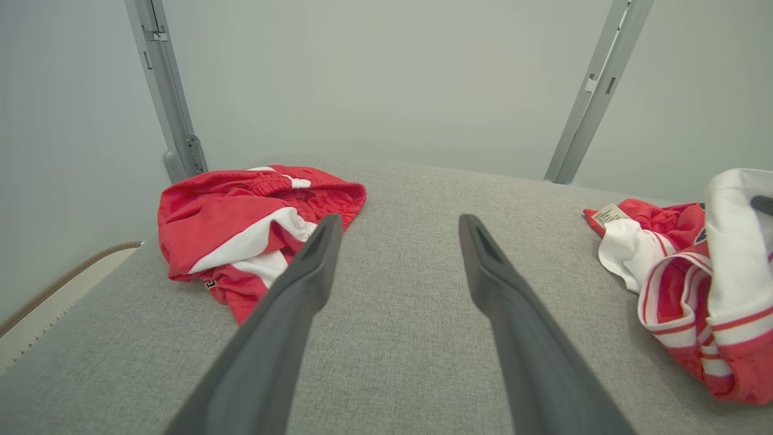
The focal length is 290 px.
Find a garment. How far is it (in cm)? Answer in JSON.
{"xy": [240, 216], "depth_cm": 24.3}
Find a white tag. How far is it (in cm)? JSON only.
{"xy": [610, 213], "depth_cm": 31.9}
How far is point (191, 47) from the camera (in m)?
0.69
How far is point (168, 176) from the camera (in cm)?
69.7
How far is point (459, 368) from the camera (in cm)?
19.9
